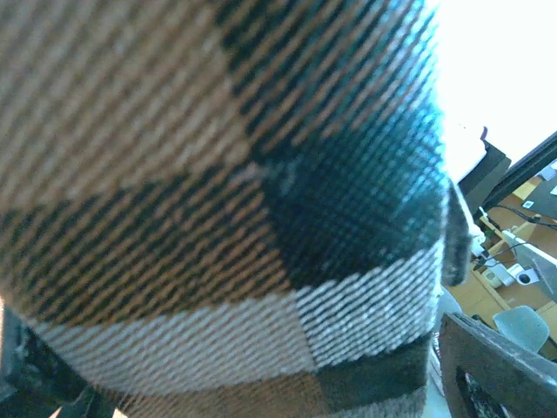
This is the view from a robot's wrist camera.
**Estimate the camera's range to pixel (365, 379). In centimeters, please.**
6 centimeters.

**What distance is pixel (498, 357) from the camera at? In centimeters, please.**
7 centimeters.

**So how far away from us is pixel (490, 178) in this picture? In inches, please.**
14 inches.

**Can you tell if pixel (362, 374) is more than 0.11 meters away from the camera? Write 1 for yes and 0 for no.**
0

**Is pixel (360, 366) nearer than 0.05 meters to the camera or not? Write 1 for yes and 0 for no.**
0

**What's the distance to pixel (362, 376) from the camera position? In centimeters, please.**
6 centimeters.

